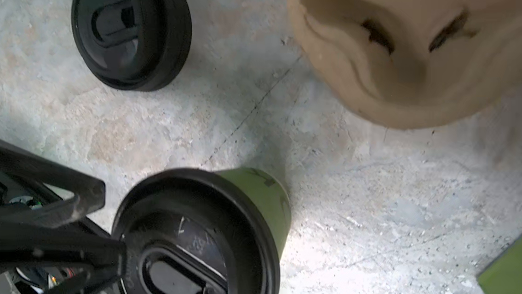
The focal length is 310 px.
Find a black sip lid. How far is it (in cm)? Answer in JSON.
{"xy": [131, 17], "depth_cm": 21.8}
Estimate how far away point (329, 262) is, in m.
0.232
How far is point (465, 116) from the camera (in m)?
0.127
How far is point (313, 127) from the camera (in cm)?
22.1
